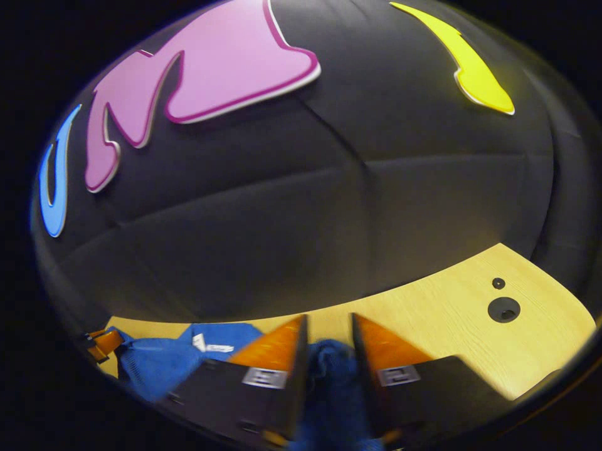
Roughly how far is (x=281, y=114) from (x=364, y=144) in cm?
8.4

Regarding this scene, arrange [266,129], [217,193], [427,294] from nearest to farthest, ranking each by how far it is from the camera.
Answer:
[266,129], [217,193], [427,294]

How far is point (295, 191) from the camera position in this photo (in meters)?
0.19

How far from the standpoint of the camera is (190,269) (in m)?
0.24

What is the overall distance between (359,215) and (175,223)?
215 millimetres

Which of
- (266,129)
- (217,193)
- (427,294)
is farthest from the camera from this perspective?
(427,294)

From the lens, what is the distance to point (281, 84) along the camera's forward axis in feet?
0.45

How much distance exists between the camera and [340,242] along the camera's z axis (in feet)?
0.74

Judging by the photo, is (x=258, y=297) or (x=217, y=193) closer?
(x=217, y=193)

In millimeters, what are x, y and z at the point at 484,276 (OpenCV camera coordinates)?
(293, 94, 213)

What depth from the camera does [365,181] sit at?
19.1 cm

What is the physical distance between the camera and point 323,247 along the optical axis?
0.23 meters

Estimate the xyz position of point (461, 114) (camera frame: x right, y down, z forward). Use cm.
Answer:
(18.3, -15.7, 14.5)

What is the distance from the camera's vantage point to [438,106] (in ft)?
0.47

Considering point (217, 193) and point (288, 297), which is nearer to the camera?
point (217, 193)

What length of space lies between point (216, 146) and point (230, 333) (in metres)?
0.29

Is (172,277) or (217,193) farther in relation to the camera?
(172,277)

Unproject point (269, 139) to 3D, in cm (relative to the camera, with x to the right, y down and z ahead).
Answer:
(-3.1, -8.9, 16.8)

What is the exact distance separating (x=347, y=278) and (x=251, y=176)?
18.6cm

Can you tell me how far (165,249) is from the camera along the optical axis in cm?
22.4

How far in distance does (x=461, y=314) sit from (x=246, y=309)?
0.32m

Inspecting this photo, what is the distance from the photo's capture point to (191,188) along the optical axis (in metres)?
0.19

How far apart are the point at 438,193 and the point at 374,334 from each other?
0.20 m
